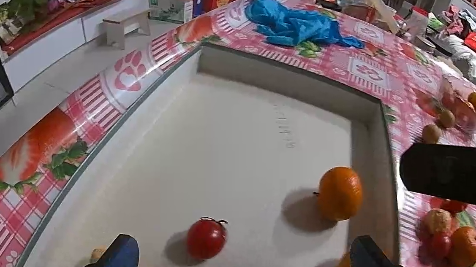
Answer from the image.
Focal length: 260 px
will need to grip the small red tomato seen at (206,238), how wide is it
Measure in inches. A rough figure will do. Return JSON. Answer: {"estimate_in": 1}
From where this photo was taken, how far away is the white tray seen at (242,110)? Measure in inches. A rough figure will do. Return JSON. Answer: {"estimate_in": 10}
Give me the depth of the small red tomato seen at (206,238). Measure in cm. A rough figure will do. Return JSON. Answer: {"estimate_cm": 14}
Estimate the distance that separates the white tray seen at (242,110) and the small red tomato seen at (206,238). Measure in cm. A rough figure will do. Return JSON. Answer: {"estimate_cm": 14}
